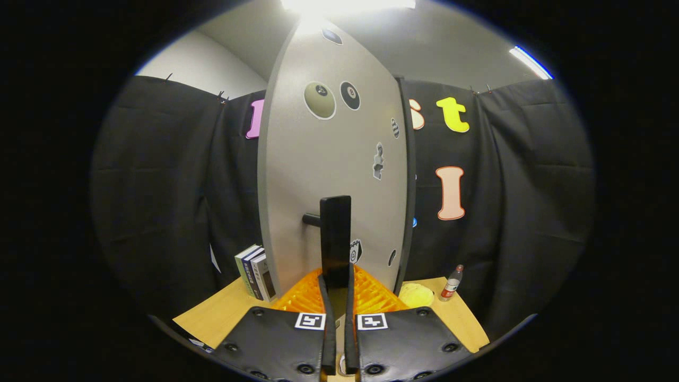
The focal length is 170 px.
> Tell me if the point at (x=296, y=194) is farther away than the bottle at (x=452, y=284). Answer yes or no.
No
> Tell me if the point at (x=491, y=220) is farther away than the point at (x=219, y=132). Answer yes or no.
No
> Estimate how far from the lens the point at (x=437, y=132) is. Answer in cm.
73 cm
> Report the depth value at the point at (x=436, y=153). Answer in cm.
74 cm
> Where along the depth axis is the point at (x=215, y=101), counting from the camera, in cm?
72 cm
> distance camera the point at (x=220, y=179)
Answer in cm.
82 cm
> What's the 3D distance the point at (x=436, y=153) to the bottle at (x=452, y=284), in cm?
67 cm
